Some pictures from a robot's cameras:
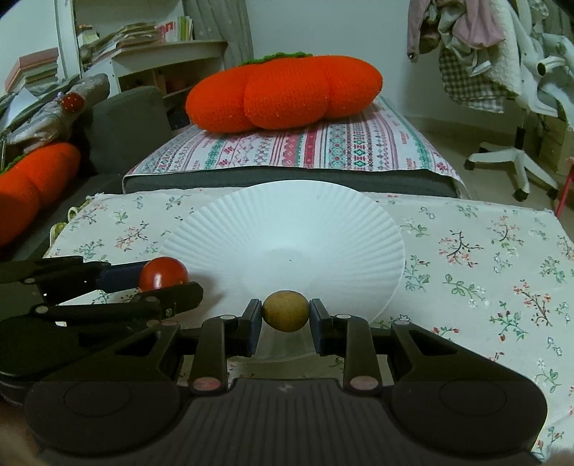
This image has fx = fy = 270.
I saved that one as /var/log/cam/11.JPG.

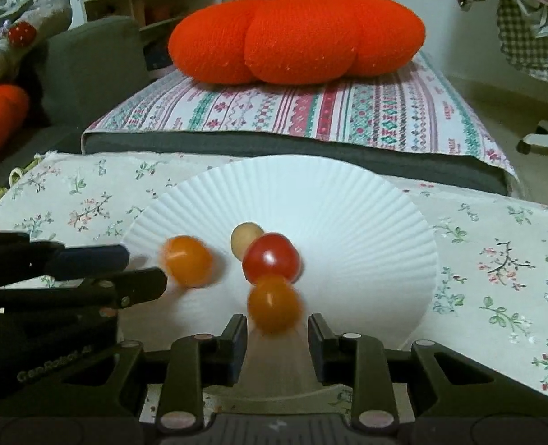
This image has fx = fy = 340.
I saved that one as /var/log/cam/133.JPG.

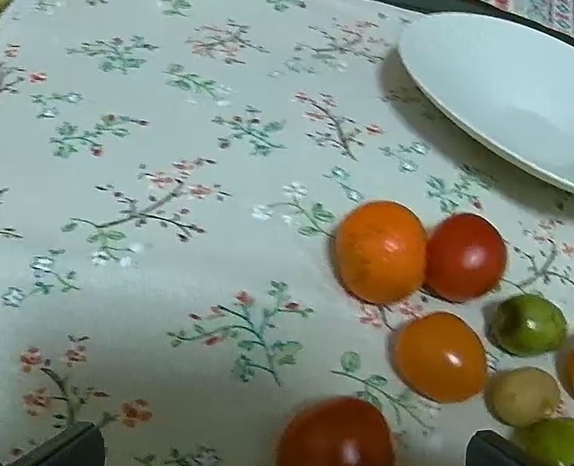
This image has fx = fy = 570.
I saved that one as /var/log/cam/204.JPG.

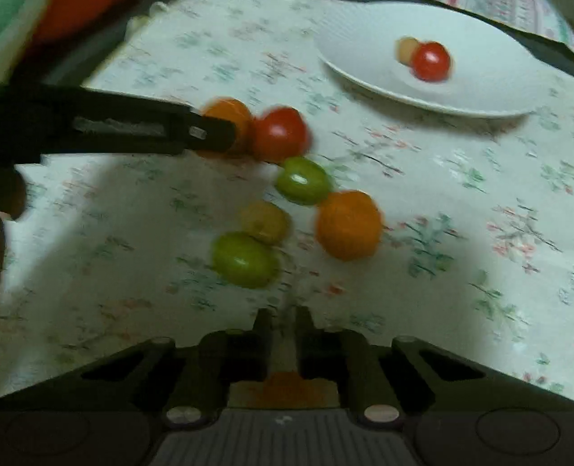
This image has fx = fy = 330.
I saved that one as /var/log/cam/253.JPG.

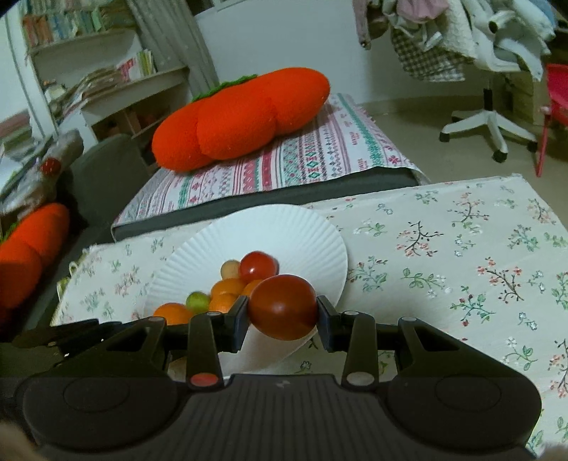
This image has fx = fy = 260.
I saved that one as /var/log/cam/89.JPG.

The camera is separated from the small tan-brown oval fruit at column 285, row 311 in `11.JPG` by thirteen centimetres.
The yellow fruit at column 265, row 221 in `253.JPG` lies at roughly eighteen centimetres from the camera.
